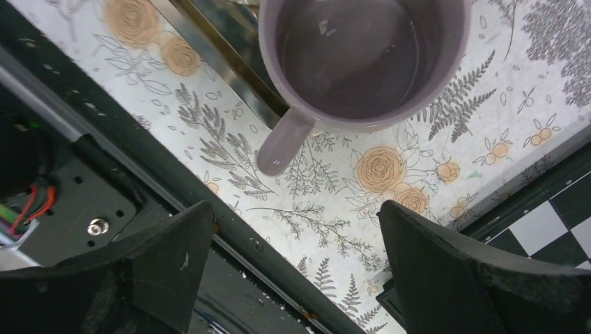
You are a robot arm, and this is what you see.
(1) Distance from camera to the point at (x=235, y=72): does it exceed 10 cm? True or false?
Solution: True
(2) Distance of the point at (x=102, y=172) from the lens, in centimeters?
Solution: 23.9 cm
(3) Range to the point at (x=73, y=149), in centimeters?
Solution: 23.3 cm
